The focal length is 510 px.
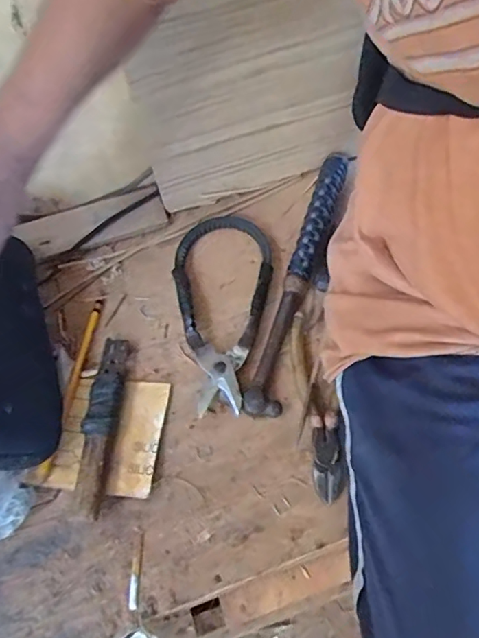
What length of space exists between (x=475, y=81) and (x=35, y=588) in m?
0.431

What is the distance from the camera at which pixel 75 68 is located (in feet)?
1.189

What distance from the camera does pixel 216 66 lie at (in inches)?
18.74

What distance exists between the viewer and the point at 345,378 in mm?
371

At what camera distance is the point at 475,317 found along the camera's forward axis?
1.008 feet

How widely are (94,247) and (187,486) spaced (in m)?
0.269

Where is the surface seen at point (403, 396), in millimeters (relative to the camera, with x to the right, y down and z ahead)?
(107, 50, 331)

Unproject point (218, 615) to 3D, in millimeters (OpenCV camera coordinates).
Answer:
(-18, 257, 439)

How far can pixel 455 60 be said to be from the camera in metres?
0.214

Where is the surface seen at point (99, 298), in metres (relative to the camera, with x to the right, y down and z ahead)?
(-0.140, -0.020, 0.508)

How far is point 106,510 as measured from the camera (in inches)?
16.13

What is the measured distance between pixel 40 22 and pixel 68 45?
0.024m

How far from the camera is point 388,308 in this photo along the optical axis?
0.351 meters

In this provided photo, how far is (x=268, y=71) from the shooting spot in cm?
49.6

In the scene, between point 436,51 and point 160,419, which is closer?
point 436,51

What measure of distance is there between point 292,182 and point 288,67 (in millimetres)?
120

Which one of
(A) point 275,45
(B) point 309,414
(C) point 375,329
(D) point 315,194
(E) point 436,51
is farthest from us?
(D) point 315,194

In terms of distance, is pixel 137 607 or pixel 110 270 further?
pixel 110 270

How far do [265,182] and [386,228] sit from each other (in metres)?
0.250

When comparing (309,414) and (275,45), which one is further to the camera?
(275,45)

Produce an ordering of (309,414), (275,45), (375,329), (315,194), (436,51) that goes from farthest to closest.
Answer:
1. (315,194)
2. (275,45)
3. (309,414)
4. (375,329)
5. (436,51)

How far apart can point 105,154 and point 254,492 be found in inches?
14.50

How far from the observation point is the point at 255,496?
1.345 feet
